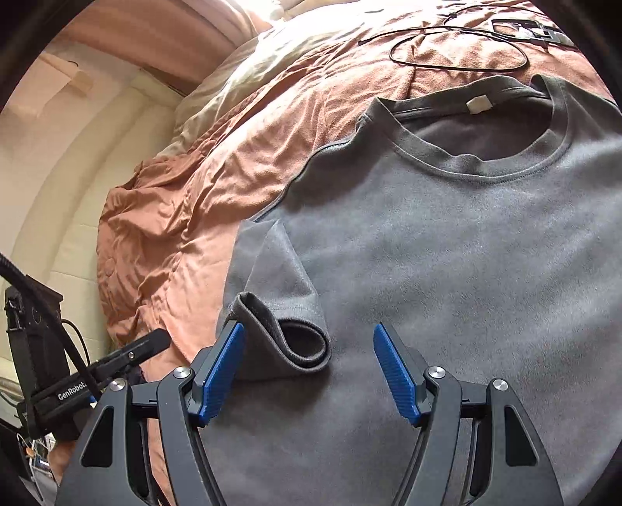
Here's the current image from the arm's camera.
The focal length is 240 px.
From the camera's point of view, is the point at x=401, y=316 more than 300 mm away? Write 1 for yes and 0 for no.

0

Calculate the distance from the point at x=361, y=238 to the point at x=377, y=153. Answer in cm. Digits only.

8.4

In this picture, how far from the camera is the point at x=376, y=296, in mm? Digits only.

171

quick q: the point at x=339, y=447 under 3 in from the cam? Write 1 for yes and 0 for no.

0

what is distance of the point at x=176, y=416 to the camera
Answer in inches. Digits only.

2.1

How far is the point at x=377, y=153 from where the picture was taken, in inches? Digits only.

8.1

